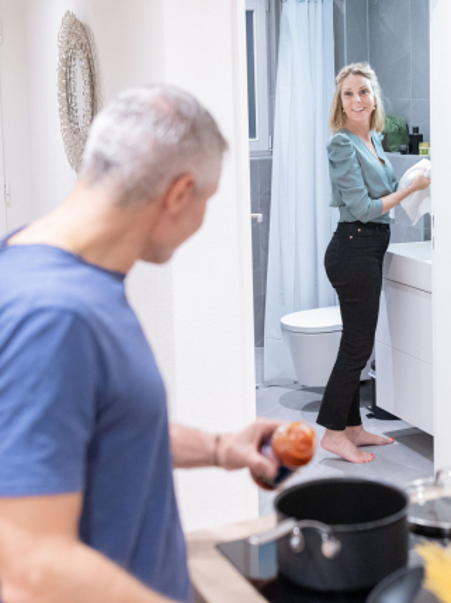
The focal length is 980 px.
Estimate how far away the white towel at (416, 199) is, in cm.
400.8
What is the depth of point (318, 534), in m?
1.223
